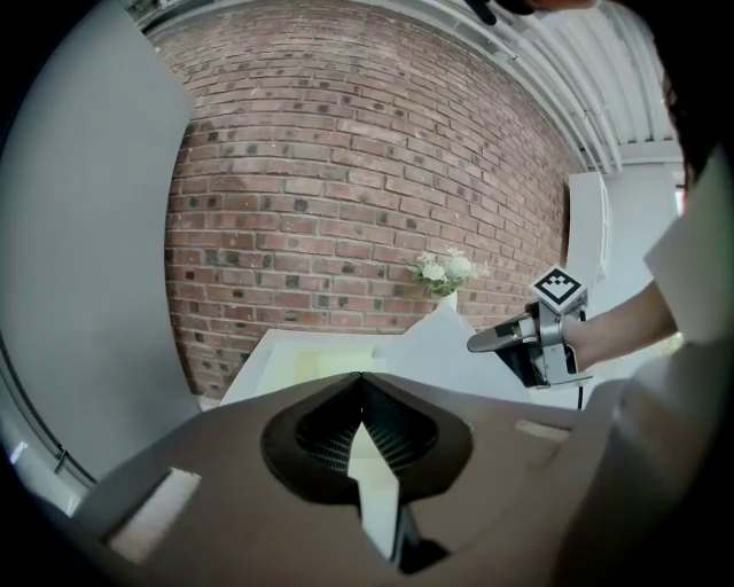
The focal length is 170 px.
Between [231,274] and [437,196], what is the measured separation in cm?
75.7

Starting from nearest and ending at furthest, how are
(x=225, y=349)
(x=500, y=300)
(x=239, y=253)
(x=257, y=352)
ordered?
(x=257, y=352) → (x=239, y=253) → (x=225, y=349) → (x=500, y=300)

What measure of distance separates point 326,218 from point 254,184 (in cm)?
25.5

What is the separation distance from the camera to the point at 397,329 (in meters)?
0.650

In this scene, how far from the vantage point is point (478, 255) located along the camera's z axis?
26.02 inches

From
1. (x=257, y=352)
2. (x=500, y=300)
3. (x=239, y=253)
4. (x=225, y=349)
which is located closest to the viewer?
(x=257, y=352)

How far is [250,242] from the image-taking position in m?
0.465

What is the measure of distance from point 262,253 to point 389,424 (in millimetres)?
555

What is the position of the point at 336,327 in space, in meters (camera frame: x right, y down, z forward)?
(-0.101, 0.124, 0.592)

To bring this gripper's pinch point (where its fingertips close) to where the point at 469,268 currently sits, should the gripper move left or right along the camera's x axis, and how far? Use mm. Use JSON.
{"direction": "right", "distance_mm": 305}

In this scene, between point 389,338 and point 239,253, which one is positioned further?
point 389,338

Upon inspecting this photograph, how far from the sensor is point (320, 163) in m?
0.454

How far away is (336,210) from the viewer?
50.1 cm

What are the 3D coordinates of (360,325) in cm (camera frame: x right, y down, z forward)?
(-1.8, 11.9, 61.1)

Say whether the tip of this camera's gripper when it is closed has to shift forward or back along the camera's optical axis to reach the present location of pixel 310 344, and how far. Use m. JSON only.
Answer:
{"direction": "forward", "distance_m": 0.332}

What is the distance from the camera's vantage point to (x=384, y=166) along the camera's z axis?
1.629ft

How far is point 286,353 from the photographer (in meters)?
0.366

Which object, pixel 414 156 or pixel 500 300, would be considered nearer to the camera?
pixel 414 156

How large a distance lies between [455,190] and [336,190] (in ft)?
1.486

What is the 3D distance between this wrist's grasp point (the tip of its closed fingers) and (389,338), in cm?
51.1

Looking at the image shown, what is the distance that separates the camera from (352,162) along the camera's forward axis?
47.3 cm

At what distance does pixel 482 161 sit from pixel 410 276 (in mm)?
629

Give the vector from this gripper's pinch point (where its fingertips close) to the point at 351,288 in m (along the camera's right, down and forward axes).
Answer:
(-0.055, -0.065, 0.461)

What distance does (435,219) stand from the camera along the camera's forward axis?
57.8cm

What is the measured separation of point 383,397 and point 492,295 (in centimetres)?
89.8

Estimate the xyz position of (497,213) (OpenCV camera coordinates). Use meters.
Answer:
(0.599, -0.357, 0.638)
